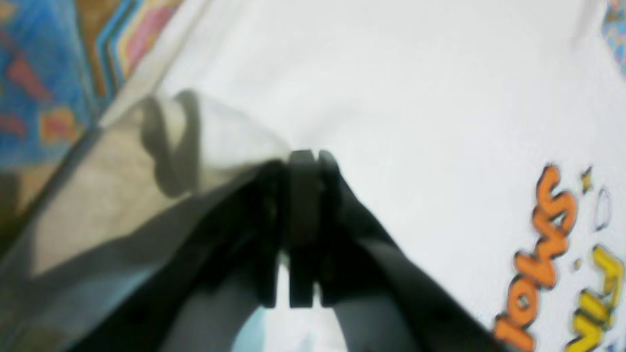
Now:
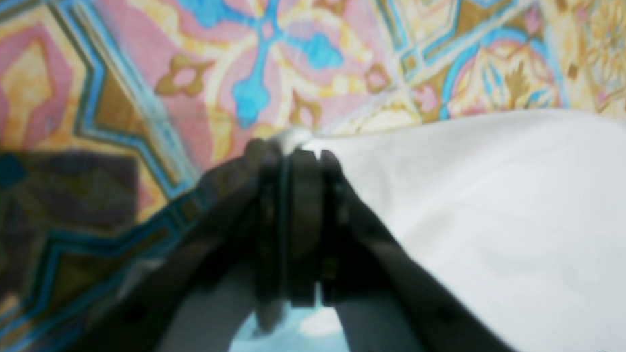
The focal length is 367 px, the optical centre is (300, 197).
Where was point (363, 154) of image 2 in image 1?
[404, 97]
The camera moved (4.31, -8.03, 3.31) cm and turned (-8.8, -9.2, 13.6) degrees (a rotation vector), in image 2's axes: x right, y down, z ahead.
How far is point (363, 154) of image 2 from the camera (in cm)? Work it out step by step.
In image 1: (404, 97)
Lens distortion: small
Corrected for the turn = (404, 97) rotated by (8.8, 9.2, -13.6) degrees = (442, -7)
Shift in y = -7 - 154 = -161 px
Pixels from centre = -7 - 197 = -204 px
Depth = (focal length * move down - pixels from centre * move ahead) / shift = (367 * (-8.03) - (-204) * 3.31) / (-161) = (-2947.01 - (-675.24)) / (-161) = -2271.77 / (-161) = 14.1 cm
